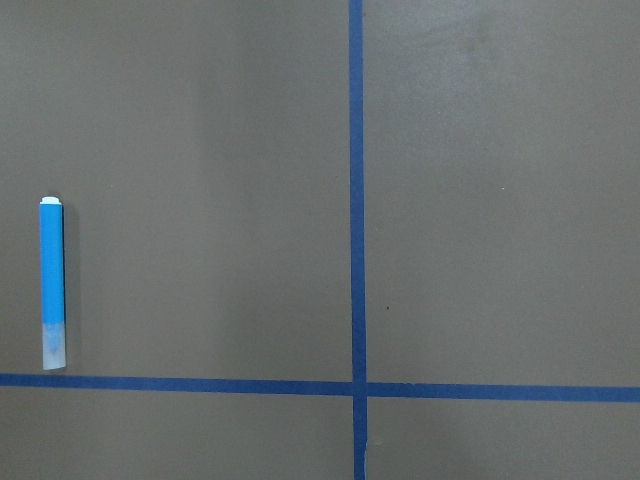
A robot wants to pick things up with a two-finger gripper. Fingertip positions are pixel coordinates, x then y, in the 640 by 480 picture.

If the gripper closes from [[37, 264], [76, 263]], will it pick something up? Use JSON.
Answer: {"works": true}

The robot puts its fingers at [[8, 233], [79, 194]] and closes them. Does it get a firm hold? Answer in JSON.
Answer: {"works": false, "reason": "off_balance"}

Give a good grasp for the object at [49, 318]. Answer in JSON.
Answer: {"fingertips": [[37, 282], [76, 282]]}

